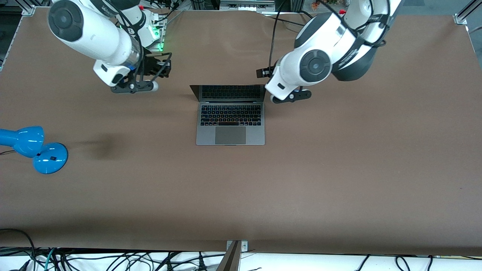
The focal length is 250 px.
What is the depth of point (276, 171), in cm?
105.4
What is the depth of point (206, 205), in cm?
101.2
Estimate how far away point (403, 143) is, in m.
1.097
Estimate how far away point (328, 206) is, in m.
1.010
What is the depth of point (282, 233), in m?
0.978
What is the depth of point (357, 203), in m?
1.014
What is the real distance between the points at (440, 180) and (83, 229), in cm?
149.2
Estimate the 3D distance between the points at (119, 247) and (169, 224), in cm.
20.7
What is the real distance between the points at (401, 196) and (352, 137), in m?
0.308
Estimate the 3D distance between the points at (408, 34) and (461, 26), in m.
0.307
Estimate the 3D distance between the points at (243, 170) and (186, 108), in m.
0.393
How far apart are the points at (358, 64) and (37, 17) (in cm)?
162.5
